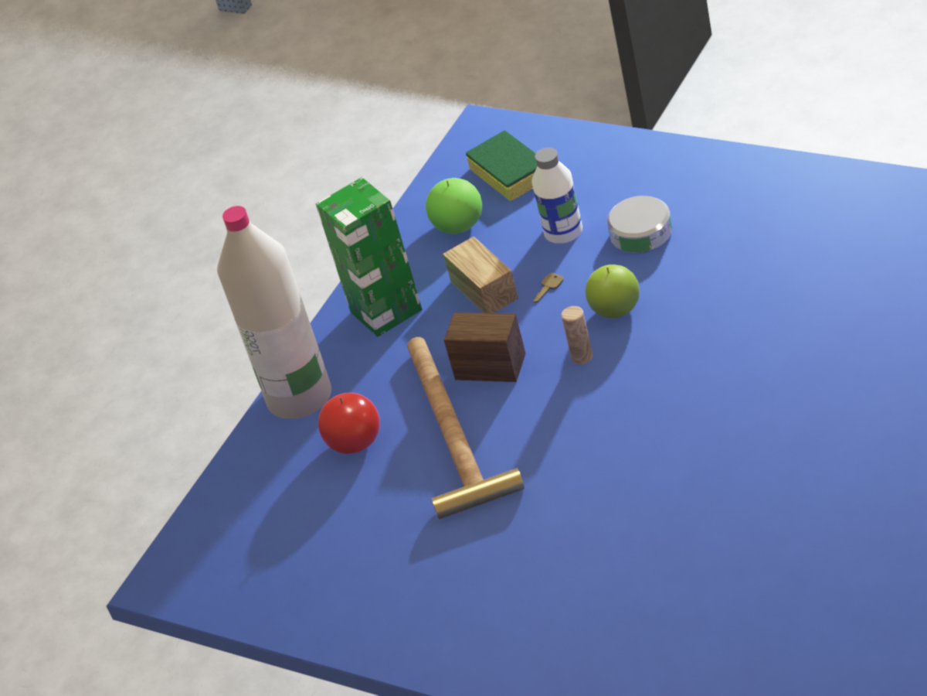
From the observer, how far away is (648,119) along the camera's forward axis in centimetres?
428.5

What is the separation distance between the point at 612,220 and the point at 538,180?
114mm

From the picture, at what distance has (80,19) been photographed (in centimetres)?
505.9

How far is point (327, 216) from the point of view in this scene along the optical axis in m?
2.78

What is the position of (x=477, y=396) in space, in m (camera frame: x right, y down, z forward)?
(0.018, 0.062, 2.755)

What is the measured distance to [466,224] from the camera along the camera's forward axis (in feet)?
9.73

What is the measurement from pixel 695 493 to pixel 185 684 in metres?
1.25

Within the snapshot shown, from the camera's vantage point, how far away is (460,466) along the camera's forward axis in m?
2.64

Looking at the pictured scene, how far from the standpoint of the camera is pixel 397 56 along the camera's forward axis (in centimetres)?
468.6

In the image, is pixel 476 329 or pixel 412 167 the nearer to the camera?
pixel 476 329

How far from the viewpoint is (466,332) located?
2737mm

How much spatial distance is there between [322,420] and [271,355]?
0.350ft

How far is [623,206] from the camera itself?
114.72 inches

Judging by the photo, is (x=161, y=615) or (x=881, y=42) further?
(x=881, y=42)

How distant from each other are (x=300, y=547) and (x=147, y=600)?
196 mm

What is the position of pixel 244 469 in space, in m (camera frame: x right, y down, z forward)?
(-0.278, 0.154, 2.744)
